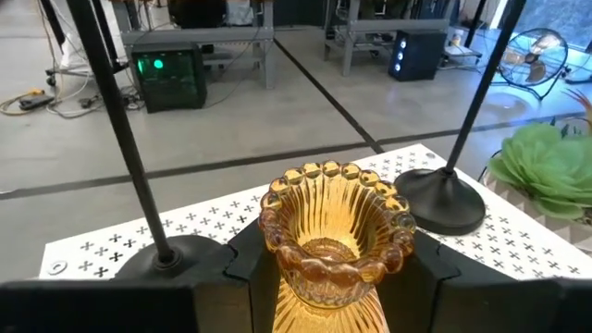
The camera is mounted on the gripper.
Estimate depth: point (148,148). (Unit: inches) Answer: 82.8 inches
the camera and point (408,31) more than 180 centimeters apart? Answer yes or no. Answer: yes
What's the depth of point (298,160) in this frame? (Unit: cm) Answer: 204.8 centimeters
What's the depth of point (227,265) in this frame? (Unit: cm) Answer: 6.3 centimeters
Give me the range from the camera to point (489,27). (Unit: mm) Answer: 4173 millimeters
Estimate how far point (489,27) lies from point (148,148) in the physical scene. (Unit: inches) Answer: 184.0 inches
